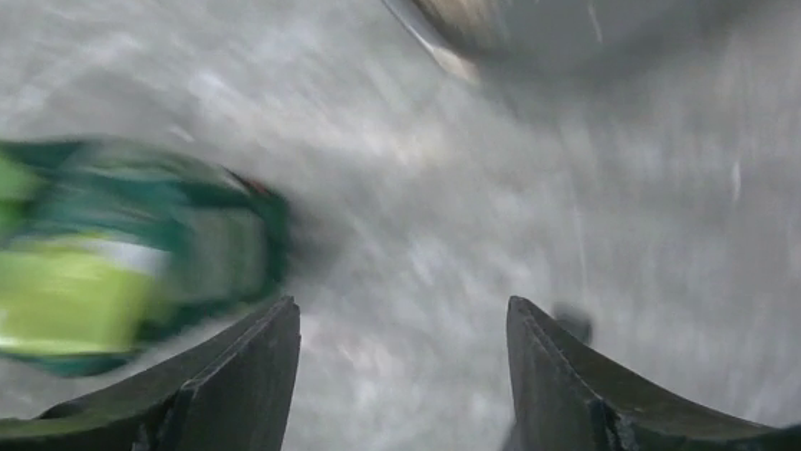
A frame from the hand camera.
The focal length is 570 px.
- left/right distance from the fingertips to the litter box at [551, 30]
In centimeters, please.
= right 7.6
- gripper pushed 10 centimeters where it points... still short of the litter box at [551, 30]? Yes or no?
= yes
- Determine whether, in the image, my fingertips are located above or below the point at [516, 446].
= above
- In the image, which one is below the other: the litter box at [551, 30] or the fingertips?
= the fingertips
